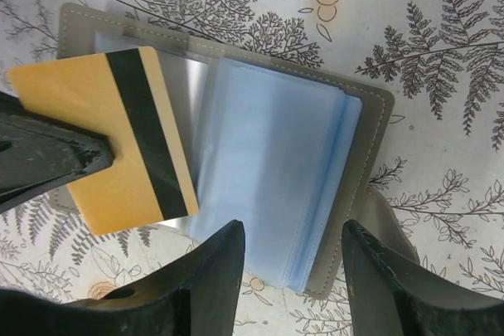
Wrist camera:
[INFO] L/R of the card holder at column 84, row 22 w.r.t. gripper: left
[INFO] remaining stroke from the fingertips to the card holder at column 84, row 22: 10.9cm
